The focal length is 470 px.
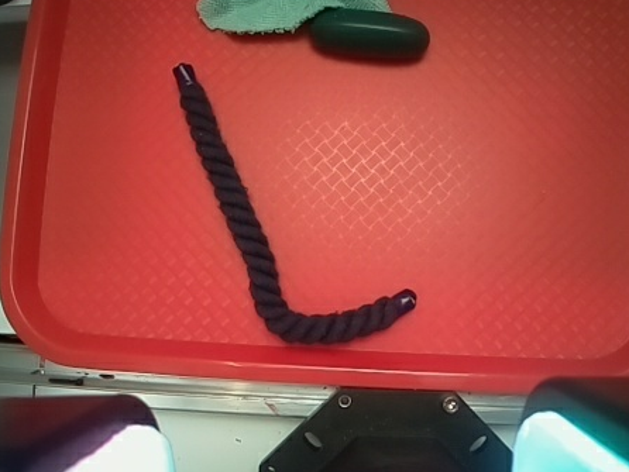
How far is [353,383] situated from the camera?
0.255 m

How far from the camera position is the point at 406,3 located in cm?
29.2

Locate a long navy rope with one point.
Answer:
(244, 213)

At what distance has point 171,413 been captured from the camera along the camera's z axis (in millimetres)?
278

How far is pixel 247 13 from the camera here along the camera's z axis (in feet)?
0.968

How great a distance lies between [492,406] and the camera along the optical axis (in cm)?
25.9

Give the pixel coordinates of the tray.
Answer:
[502, 192]
